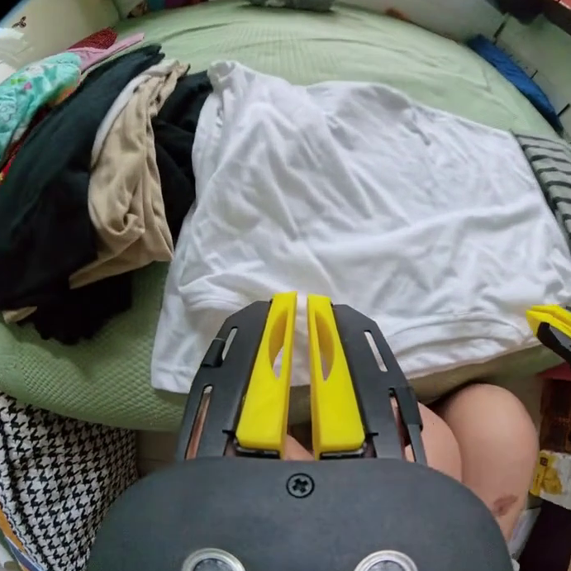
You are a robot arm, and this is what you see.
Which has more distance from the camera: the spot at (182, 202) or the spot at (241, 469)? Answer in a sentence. Between the spot at (241, 469) and the spot at (182, 202), the one lying at greater depth is the spot at (182, 202).
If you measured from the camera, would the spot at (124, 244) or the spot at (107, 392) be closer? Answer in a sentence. Looking at the spot at (124, 244) and the spot at (107, 392), what sits nearer the lens is the spot at (124, 244).
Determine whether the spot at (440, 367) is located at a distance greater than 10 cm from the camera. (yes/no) Yes.
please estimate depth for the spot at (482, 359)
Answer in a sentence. The camera is separated from the spot at (482, 359) by 20.7 cm.
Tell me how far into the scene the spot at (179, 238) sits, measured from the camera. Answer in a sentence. The spot at (179, 238) has a depth from the camera of 21.3 cm.
